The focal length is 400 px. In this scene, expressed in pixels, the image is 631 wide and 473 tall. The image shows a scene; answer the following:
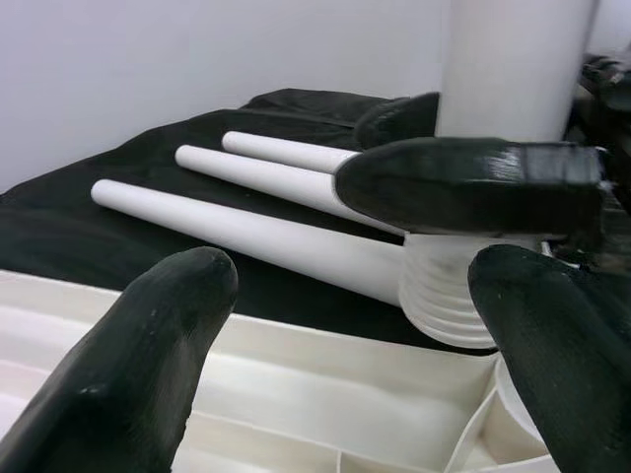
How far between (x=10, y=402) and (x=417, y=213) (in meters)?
0.225

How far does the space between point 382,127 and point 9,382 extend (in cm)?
22.8

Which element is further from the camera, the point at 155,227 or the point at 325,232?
the point at 155,227

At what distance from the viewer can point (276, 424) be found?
7.31 inches

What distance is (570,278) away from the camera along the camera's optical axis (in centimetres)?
7.1

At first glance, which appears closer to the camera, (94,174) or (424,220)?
(424,220)

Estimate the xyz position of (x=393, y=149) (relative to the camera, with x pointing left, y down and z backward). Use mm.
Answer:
(-18, -21, -100)

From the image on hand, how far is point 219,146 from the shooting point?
1.644 feet

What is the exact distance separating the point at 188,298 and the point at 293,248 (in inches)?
6.75

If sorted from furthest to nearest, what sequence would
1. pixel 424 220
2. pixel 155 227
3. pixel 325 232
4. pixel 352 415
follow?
pixel 155 227 > pixel 325 232 > pixel 352 415 > pixel 424 220

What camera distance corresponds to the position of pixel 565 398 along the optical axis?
0.067m

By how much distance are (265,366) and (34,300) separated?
16.8 cm

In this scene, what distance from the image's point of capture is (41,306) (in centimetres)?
25.5

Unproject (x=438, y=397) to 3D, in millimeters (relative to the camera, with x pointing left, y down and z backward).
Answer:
(-54, 77, -187)

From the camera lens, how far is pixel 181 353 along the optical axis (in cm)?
7.0

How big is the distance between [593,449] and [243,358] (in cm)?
17.4

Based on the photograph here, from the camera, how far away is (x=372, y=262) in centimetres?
22.2

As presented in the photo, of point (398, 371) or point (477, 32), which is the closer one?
point (477, 32)

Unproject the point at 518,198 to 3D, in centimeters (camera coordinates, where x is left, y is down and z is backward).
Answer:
(-4.6, -0.8, -9.4)

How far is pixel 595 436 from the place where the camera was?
6.0 centimetres

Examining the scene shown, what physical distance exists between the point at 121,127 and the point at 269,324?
0.417m

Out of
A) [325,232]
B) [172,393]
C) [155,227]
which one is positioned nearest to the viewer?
[172,393]

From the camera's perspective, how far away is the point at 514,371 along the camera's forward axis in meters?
0.085
